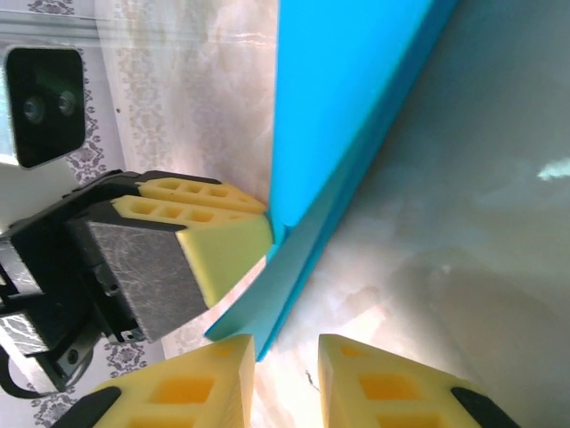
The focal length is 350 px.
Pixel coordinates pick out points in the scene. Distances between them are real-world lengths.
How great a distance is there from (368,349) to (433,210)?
37mm

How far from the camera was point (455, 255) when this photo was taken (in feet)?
0.271

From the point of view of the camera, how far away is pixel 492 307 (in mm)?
77

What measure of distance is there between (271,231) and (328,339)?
63 mm

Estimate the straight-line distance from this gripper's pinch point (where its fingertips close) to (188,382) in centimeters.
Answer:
3.1

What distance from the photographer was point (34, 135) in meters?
0.119

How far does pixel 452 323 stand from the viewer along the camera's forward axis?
86 millimetres

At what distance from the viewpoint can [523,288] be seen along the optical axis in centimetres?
7.1

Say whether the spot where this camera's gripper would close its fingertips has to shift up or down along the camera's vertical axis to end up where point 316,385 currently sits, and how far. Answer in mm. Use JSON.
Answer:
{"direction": "down", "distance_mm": 38}

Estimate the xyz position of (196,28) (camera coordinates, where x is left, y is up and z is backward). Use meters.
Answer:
(0.052, 0.111, -0.203)

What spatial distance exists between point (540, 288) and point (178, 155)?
0.880 ft

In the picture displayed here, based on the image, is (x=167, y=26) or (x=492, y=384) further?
(x=167, y=26)

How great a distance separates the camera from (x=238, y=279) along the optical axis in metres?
0.127

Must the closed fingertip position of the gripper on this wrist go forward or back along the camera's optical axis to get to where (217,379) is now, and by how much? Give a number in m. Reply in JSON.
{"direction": "back", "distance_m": 0.026}

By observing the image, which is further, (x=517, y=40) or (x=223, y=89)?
(x=223, y=89)

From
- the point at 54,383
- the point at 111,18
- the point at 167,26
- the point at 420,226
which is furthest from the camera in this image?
the point at 111,18

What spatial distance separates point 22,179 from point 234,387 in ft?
0.415

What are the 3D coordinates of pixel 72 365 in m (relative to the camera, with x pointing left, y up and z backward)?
(0.080, -0.055, -0.130)

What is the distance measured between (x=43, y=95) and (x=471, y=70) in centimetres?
13.0

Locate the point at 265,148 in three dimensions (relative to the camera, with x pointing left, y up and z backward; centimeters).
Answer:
(0.9, 3.1, -15.5)

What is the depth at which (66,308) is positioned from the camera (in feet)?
0.408

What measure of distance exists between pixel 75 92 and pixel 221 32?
78 millimetres

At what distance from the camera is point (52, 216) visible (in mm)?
127

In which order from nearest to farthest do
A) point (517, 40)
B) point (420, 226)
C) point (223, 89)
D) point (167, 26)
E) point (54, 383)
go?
point (517, 40), point (420, 226), point (54, 383), point (223, 89), point (167, 26)

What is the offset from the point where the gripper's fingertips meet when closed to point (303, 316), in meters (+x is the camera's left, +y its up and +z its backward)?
(-0.007, -0.008, -0.059)

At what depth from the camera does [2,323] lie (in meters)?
0.114
